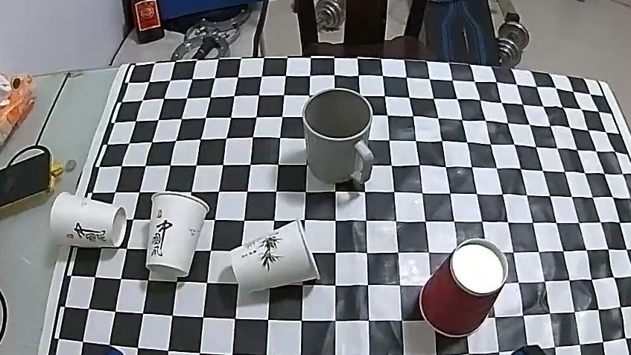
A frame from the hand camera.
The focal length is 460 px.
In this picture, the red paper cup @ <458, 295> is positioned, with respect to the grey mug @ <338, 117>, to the right.
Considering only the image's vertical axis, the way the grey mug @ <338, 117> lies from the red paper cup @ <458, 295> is up.
